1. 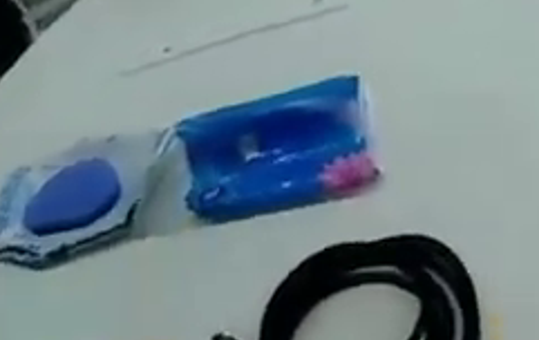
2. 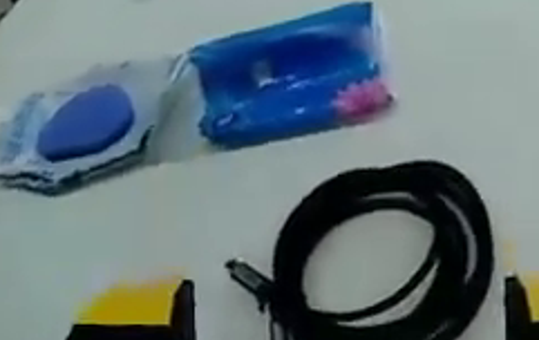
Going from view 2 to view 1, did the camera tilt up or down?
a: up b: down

a

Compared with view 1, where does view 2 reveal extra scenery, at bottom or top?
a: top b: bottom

b

